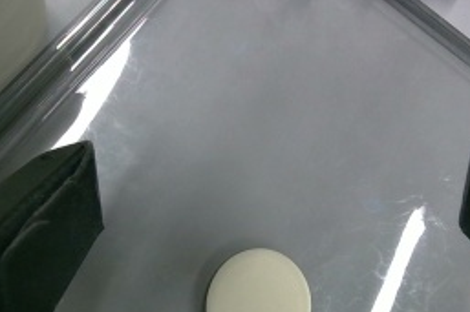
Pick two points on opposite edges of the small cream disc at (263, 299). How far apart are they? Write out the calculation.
Actual size ≈ 3.4 cm
Edges: (207, 299), (309, 299)
Size in the image = 309 − 207 = 102 px
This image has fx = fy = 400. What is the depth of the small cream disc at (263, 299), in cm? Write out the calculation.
Distance from the camera = focal length × actual size / size in the image = 400 × 3.4 / 102 = 13.3 cm
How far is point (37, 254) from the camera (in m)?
0.065
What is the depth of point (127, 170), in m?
0.129
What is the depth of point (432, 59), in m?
0.181
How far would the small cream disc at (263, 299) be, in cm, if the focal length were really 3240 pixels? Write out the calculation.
Distance from the camera = focal length × actual size / size in the image = 3240 × 3.4 / 102 = 108.0 cm
